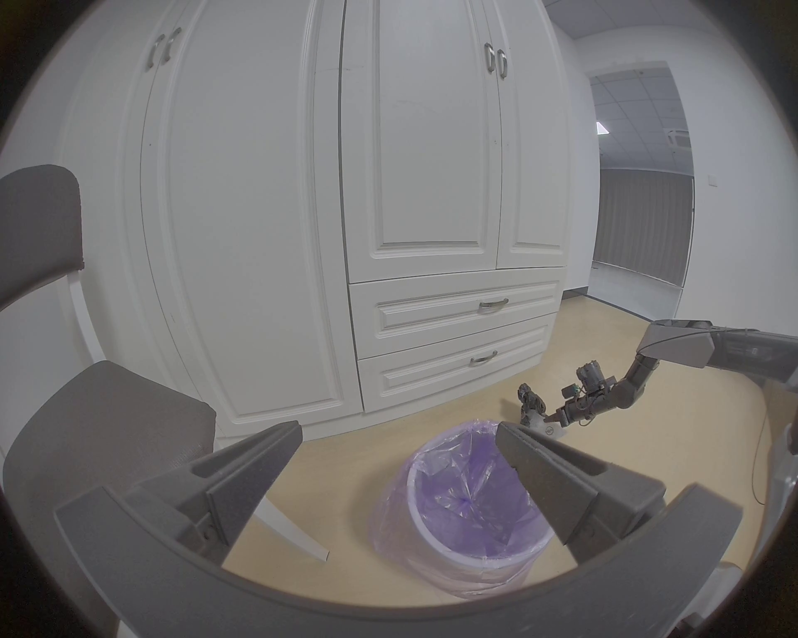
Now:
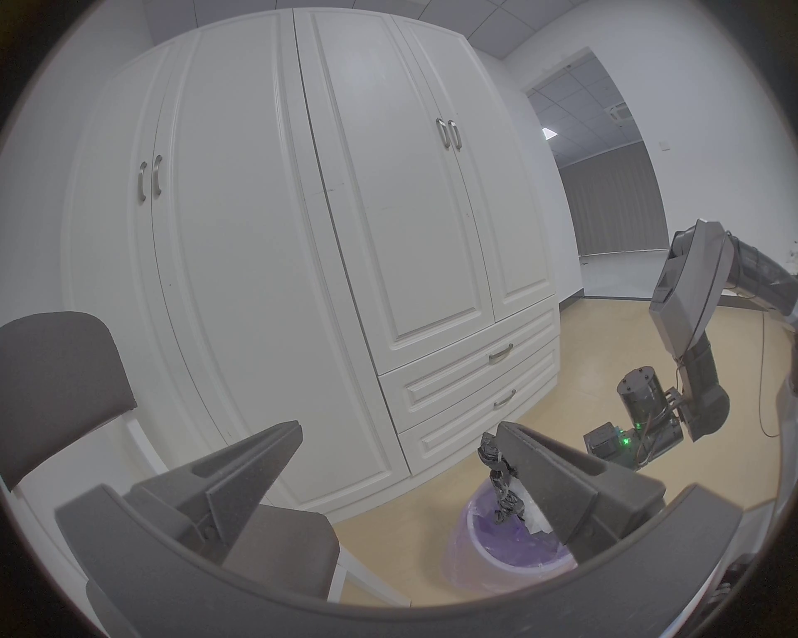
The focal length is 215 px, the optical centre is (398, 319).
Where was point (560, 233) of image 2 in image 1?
[583, 222]
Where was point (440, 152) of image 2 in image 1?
[482, 73]
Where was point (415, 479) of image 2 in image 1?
[367, 418]
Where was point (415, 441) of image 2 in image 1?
[375, 374]
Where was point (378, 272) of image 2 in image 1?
[377, 164]
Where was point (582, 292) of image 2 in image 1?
[586, 290]
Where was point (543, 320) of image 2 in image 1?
[546, 288]
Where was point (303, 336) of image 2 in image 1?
[273, 215]
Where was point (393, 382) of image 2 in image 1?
[365, 296]
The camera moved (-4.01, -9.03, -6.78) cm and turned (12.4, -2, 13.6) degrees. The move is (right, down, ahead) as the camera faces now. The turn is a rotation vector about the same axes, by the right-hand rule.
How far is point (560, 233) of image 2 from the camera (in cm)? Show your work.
Same point in image 1: (583, 222)
Lens distortion: too large to triangulate
Depth by eye ≈ 160.5 cm
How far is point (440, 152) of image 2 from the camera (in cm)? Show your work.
Same point in image 1: (482, 73)
Lens distortion: too large to triangulate
Depth by eye ≈ 51.2 cm
